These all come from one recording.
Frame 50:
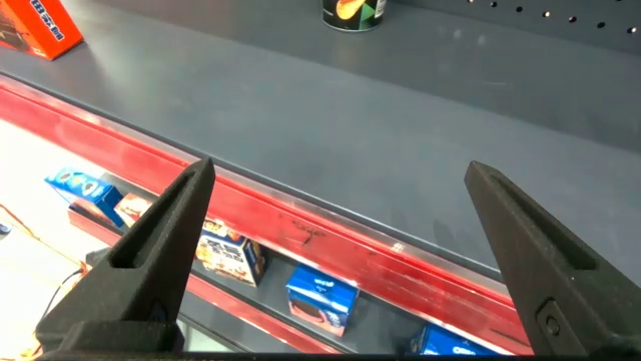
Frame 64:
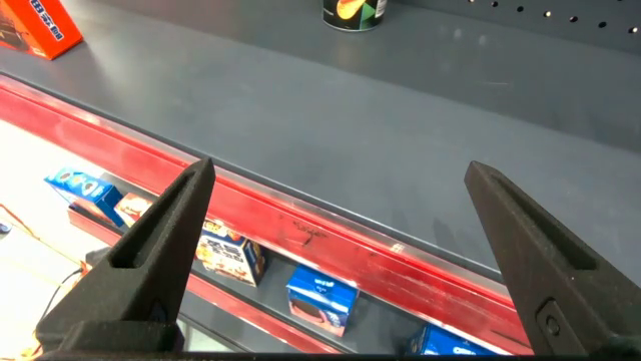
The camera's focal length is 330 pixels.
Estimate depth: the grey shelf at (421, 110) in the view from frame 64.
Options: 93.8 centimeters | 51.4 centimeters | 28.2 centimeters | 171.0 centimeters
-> 28.2 centimeters
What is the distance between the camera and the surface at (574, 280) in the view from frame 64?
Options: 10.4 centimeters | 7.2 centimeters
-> 7.2 centimeters
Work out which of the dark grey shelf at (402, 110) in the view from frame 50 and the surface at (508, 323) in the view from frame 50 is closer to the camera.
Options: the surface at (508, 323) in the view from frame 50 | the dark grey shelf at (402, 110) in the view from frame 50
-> the surface at (508, 323) in the view from frame 50
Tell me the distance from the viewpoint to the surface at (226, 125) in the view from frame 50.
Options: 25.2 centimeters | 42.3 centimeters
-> 25.2 centimeters
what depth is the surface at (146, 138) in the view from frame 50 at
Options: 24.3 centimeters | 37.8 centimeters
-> 24.3 centimeters
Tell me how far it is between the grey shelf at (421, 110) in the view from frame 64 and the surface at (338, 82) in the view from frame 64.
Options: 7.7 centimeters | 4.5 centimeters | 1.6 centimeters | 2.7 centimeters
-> 7.7 centimeters
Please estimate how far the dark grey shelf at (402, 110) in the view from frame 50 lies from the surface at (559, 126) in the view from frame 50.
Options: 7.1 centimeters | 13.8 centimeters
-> 13.8 centimeters
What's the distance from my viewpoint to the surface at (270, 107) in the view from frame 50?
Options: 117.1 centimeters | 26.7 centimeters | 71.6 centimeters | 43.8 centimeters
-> 26.7 centimeters
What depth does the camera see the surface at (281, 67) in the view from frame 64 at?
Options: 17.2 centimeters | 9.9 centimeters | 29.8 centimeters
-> 29.8 centimeters
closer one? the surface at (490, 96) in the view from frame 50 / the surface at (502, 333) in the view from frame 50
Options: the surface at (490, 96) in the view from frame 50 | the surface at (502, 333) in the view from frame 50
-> the surface at (502, 333) in the view from frame 50
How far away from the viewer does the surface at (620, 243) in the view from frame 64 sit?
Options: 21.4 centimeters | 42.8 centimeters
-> 21.4 centimeters
